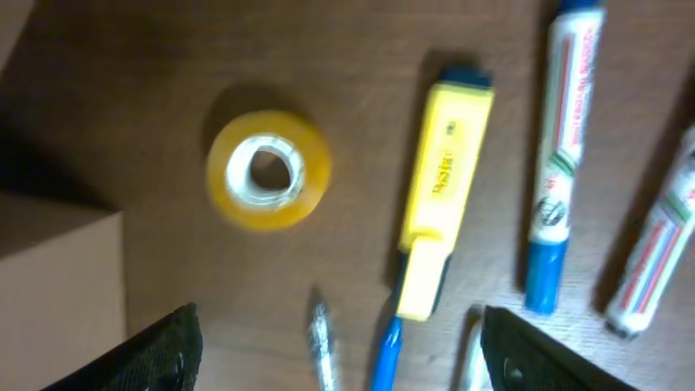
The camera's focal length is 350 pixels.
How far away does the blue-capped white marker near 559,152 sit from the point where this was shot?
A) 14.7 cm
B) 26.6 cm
A

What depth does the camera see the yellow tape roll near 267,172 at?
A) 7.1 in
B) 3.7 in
A

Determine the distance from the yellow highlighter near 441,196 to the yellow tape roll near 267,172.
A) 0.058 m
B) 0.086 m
B

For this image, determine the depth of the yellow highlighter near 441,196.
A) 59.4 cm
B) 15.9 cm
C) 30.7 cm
B

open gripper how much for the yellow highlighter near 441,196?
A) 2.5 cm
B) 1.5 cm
A

